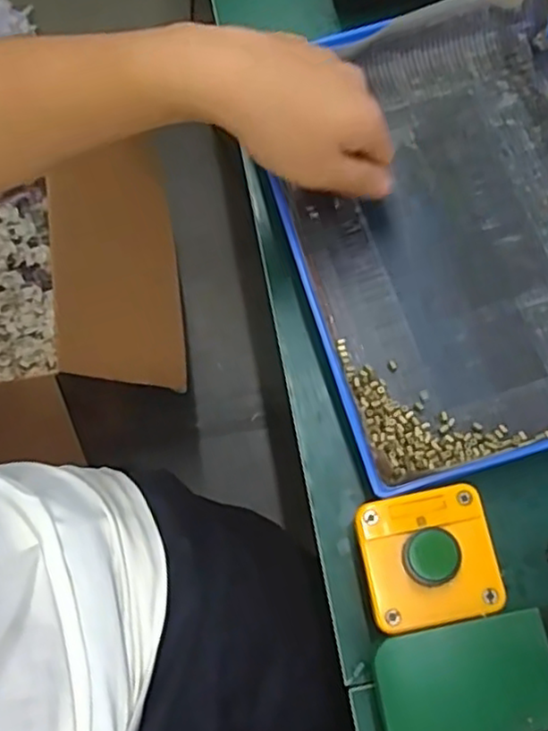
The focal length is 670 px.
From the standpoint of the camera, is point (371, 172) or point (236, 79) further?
point (371, 172)

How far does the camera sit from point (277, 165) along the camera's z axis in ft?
1.29

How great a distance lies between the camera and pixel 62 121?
38.2 centimetres

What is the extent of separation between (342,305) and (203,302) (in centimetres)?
80.0

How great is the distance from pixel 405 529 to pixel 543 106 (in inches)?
13.29

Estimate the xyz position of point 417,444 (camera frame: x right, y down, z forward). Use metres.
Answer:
(0.089, 0.049, 0.405)

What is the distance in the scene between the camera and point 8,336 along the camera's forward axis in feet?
3.98

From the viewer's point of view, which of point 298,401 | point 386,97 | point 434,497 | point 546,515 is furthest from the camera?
point 386,97

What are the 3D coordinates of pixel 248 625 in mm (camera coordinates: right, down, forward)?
(-19, 215, 550)

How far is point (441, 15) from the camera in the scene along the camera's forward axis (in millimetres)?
483

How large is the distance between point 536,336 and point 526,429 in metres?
0.06

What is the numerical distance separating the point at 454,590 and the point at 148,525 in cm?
28.2

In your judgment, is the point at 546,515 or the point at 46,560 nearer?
the point at 546,515

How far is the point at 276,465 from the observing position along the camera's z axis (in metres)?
1.20

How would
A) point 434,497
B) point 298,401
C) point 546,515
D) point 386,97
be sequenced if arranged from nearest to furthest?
point 434,497, point 546,515, point 298,401, point 386,97

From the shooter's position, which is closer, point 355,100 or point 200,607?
point 355,100

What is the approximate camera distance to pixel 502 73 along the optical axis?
0.50 m

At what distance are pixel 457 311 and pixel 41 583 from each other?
334 millimetres

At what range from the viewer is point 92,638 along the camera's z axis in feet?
1.53

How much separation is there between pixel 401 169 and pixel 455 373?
0.15 meters

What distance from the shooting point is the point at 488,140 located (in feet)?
1.57

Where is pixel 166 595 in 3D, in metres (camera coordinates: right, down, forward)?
(-0.081, 0.177, 0.518)

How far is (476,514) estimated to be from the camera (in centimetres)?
34.4
